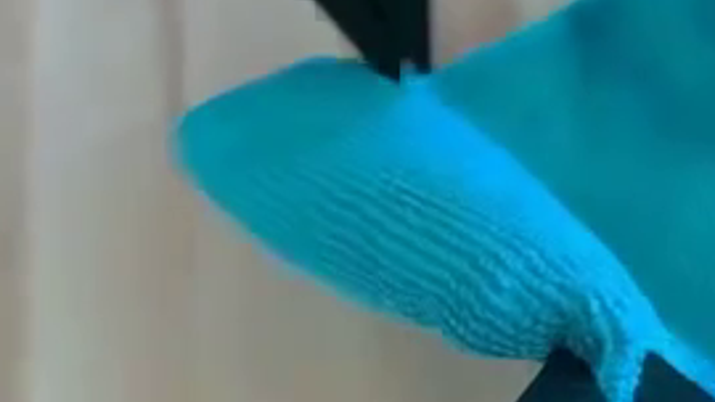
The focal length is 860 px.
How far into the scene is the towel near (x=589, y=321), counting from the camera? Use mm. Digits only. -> 99
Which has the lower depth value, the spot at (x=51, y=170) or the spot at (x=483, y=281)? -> spot at (x=483, y=281)
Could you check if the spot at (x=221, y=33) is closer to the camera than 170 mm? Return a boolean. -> False
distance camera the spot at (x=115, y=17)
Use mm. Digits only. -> 245
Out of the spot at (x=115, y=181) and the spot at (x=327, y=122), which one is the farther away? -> spot at (x=115, y=181)
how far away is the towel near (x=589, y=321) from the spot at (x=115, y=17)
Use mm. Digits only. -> 182
